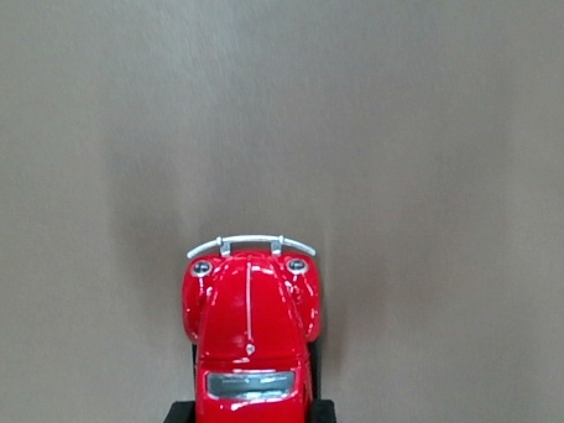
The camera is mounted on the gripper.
* **the surface at (26, 332) distance from the surface at (555, 406):** 19.7 centimetres
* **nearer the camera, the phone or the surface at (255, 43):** Can't see any phone
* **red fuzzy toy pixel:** Not found
* **the red beetle toy distance from viewpoint:** 13.6 centimetres
